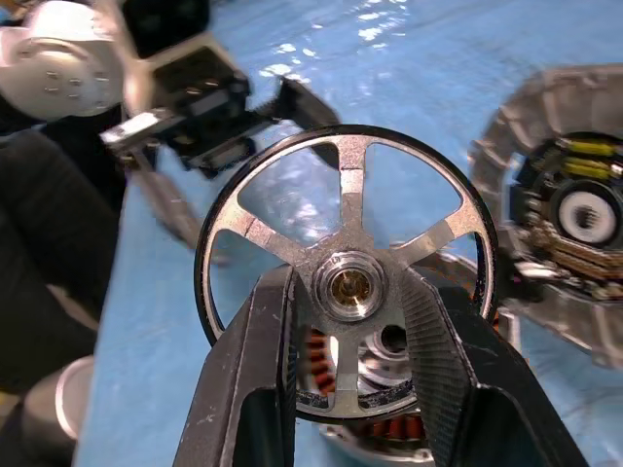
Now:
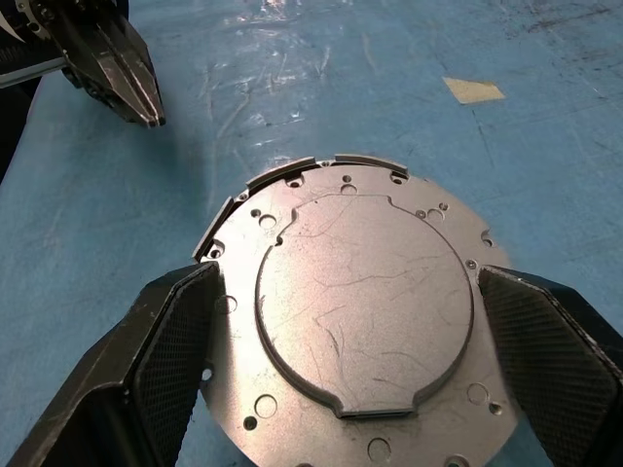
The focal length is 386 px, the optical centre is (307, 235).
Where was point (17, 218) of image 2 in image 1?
[128, 314]
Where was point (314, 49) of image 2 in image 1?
hidden
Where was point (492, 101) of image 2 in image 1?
hidden
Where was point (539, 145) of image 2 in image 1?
hidden
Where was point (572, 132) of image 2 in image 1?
hidden
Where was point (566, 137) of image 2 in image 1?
hidden
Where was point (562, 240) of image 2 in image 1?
hidden
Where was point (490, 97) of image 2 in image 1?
hidden
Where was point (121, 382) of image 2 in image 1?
on the gripper
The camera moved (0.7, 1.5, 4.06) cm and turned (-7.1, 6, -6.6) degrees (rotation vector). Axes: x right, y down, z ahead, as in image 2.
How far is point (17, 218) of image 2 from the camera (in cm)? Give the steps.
Same point in image 1: (128, 314)
Lens distortion: too large to triangulate
Estimated depth ≈ 20.3 cm
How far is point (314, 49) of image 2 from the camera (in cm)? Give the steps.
Same point in image 1: hidden, so can't triangulate
Estimated depth ≈ 26.1 cm
